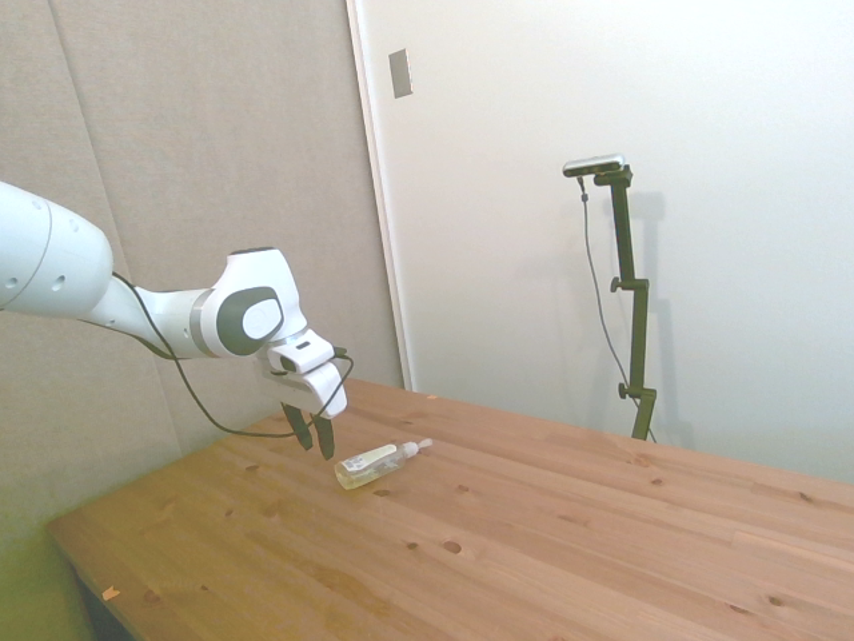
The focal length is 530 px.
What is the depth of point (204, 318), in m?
0.664
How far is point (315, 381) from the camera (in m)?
0.746
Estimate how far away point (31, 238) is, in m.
0.452
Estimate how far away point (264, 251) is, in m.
0.734
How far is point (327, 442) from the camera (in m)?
0.845
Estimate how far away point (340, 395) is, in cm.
77.2
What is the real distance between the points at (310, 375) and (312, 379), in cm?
0.7
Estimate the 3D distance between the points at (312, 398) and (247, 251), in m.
0.229
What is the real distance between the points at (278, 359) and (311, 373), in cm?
5.5
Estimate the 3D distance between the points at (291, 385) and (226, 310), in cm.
19.1
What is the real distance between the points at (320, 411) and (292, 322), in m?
0.137
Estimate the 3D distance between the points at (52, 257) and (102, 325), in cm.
19.2
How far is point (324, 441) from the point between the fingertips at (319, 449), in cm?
4.5
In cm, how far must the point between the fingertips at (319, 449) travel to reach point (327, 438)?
4.6
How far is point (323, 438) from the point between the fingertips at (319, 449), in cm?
5.0
